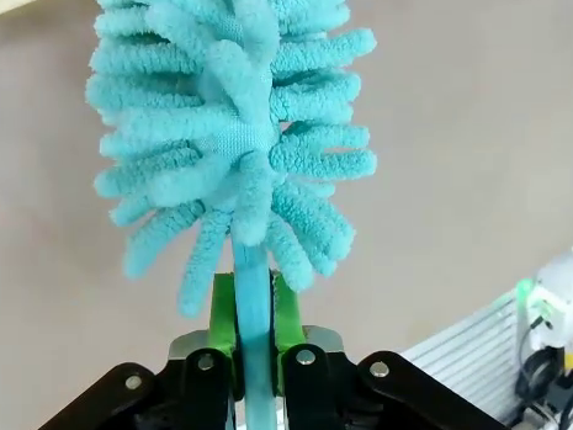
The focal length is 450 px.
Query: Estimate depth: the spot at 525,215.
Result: 20.2 inches
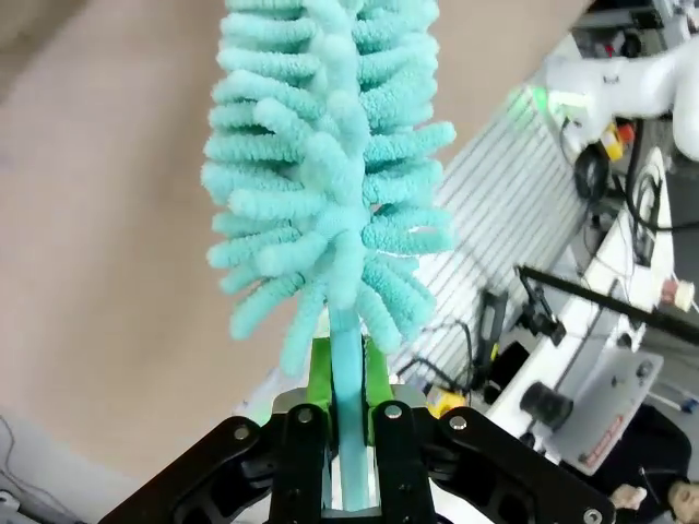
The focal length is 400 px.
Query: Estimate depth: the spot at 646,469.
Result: 43.5 inches
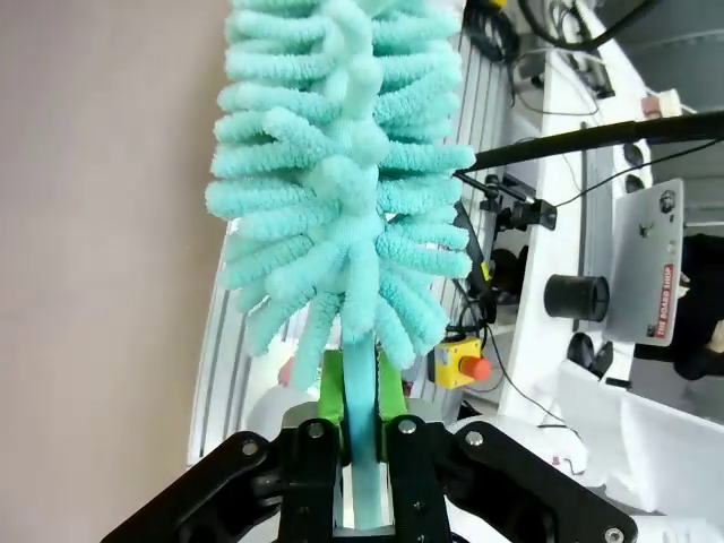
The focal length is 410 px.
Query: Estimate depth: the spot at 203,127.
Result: 13.6 inches
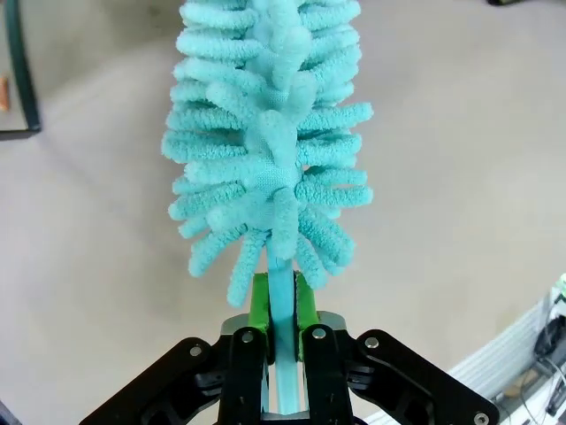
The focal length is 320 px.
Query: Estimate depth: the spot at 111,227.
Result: 7.9 inches
